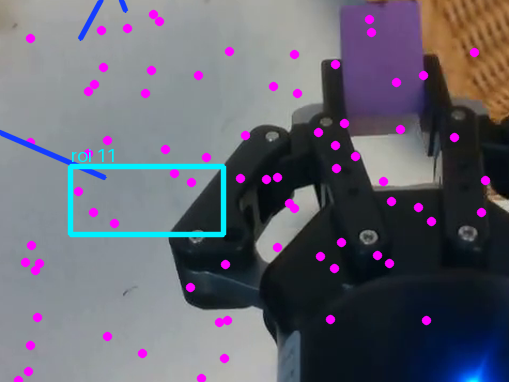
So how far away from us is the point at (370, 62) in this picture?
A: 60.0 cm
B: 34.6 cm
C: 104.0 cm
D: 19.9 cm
D

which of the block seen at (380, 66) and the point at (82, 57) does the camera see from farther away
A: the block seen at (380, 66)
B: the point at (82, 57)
B

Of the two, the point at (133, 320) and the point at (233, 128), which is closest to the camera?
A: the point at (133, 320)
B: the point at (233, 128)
B

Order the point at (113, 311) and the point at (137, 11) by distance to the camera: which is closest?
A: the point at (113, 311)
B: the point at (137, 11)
B

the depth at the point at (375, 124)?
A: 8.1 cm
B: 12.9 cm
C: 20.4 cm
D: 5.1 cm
C

